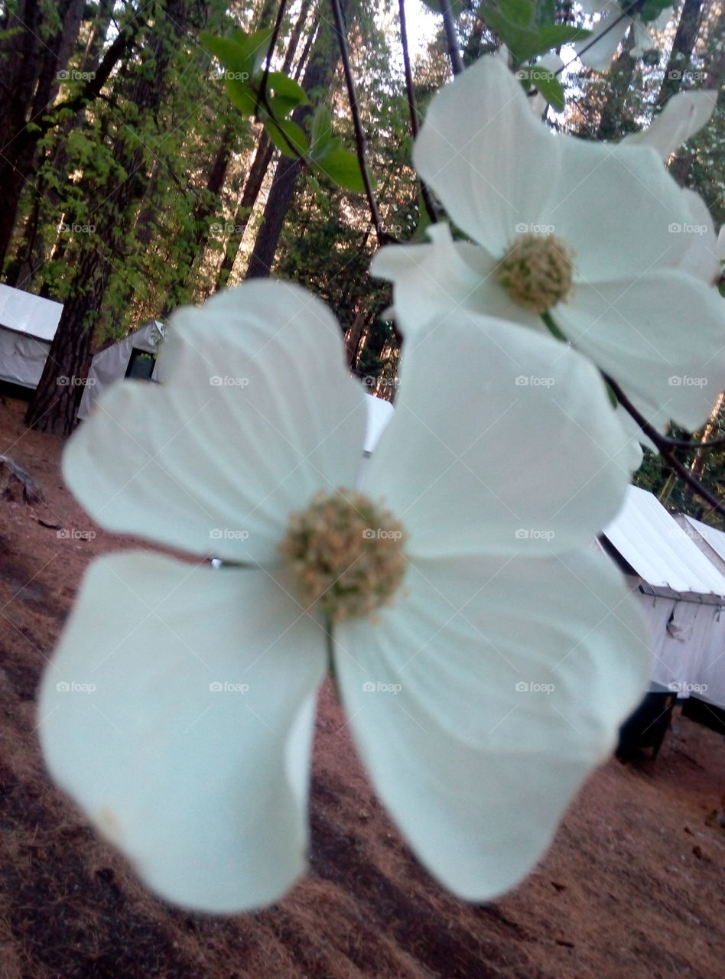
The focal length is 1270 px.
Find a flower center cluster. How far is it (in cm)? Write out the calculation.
Location: (344, 554)
Edge pixels: (323, 492), (365, 616)
Size in pixels = √((365 - 323)² + (616 - 492)²) = 131 px
Real size ≈ 2.2 cm
Depth = focal length · real size / size in pixels = 1270 · 2.2 / 131 = 21.3 cm
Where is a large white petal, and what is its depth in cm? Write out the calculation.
Location: (189, 726)
Edge pixels: (144, 555), (233, 911)
Size in pixels = √((233 - 144)² + (911 - 555)²) = 367 px
Real size ≈ 5.9 cm
Depth = focal length · real size / size in pixels = 1270 · 5.9 / 367 = 20.4 cm
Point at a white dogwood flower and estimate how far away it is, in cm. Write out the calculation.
Location: (308, 584)
Edge pixels: (78, 800), (602, 398)
Size in pixels = √((602 - 78)² + (800 - 398)²) = 660 px
Real size ≈ 10.9 cm
Depth = focal length · real size / size in pixels = 1270 · 10.9 / 660 = 21.0 cm
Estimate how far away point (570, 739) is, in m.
0.208
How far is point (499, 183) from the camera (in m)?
0.228
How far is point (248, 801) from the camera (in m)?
0.207
